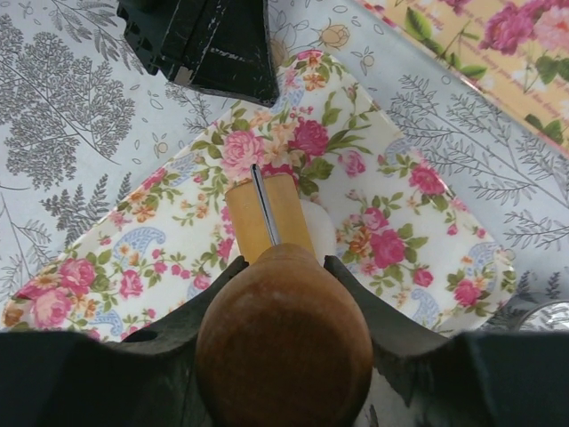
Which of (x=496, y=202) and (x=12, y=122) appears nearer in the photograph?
(x=496, y=202)

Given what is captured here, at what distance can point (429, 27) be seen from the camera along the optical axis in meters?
0.263

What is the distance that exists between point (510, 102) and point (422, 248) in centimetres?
11.6

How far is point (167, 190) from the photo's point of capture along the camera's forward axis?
10.72 inches

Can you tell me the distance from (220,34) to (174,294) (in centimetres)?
17.1

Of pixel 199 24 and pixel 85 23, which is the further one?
pixel 85 23

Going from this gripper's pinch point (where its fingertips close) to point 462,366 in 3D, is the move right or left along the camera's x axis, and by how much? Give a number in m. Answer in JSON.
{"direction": "right", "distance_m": 0.017}

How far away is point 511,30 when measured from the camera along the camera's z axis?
0.258 metres

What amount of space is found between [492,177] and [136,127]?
253mm

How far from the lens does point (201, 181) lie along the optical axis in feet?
0.892

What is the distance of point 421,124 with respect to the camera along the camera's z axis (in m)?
0.265

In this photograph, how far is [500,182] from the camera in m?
0.259

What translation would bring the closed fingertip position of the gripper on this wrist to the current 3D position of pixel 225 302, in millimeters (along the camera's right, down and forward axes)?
(-12, -3, -75)

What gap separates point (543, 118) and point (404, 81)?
96 millimetres

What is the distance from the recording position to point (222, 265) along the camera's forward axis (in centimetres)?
26.8

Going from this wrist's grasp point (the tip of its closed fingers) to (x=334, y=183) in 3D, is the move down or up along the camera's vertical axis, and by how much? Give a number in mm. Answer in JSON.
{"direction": "up", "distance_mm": 40}

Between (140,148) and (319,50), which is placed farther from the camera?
(140,148)

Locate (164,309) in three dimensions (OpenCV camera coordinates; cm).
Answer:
(-8.5, 6.7, 27.1)

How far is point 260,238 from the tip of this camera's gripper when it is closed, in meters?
0.047

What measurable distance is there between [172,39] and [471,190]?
0.208 meters

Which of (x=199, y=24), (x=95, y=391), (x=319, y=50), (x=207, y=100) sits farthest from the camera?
(x=207, y=100)

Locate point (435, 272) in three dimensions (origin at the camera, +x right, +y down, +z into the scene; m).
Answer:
(0.102, 0.040, 0.258)

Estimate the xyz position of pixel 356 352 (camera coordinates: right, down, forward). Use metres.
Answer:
(0.013, 0.026, 0.070)

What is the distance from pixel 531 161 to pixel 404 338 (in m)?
0.243

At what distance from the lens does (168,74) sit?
18.0cm

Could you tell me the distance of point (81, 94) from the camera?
284mm

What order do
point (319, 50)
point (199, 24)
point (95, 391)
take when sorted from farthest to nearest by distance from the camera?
point (319, 50) > point (199, 24) > point (95, 391)
